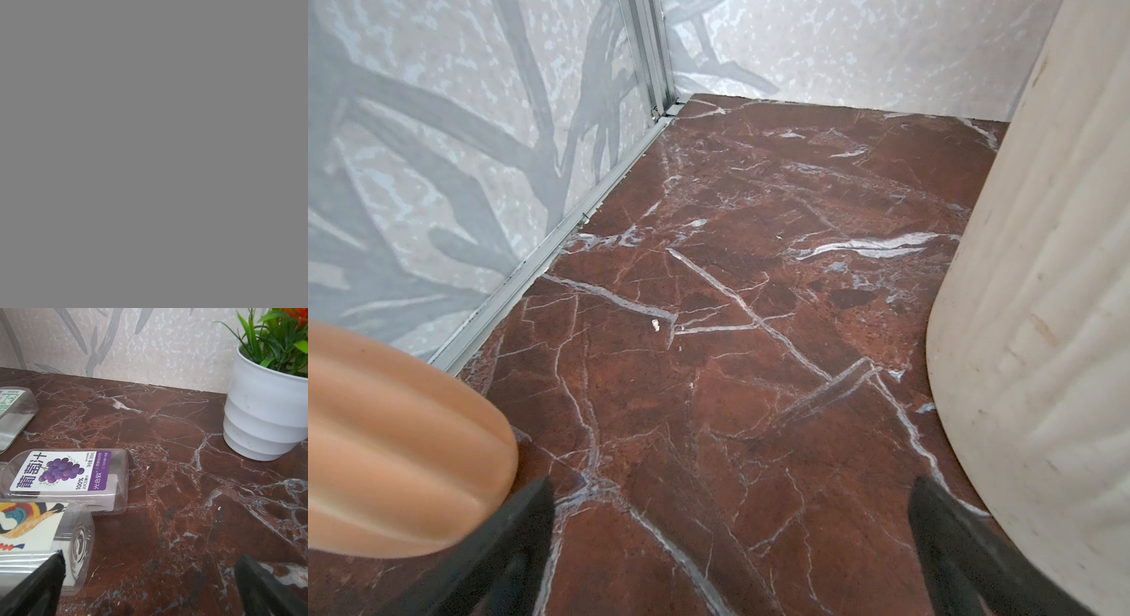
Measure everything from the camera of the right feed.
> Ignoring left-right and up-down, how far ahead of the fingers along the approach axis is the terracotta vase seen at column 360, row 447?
approx. 1.4 centimetres
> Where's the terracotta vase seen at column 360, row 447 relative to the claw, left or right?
left
